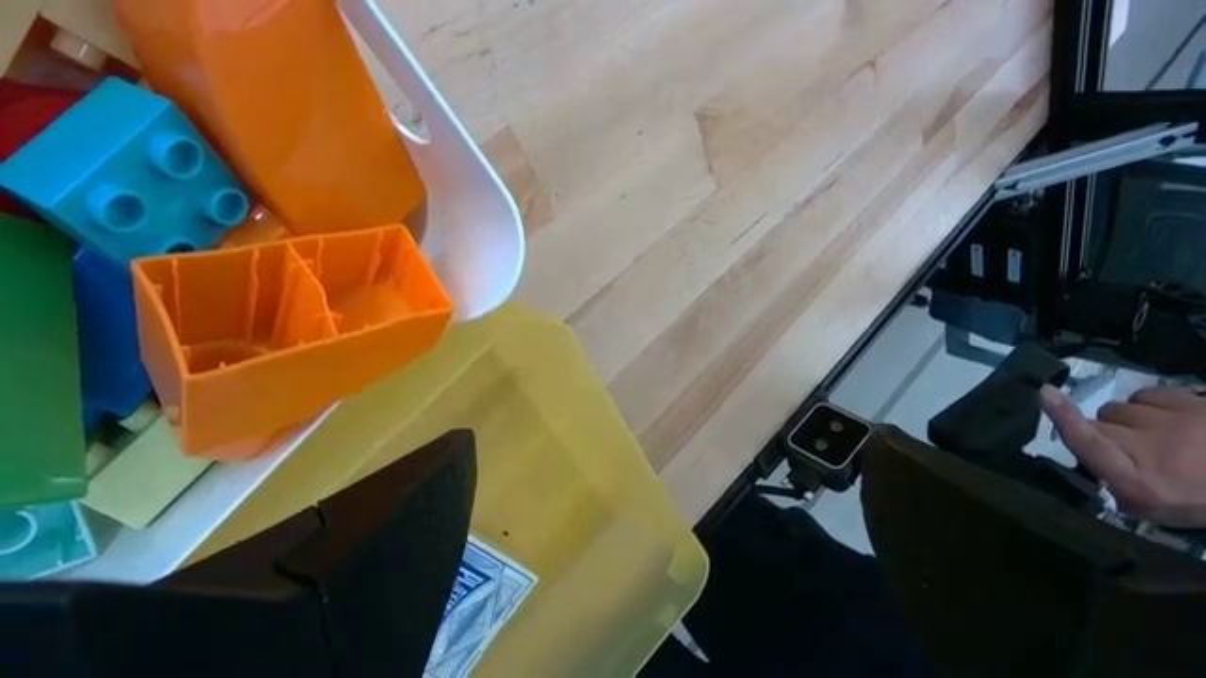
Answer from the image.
Looking at this photo, is the green block near <44, 477> or the orange block near <283, 321> farther from where the picture was taken?

orange block

Depth reading at the blue block near <119, 176>? Measure in m. Number only.

0.123

Is the breadth of the orange block near <283, 321> smaller than 0.02 metres? Return a boolean.

false

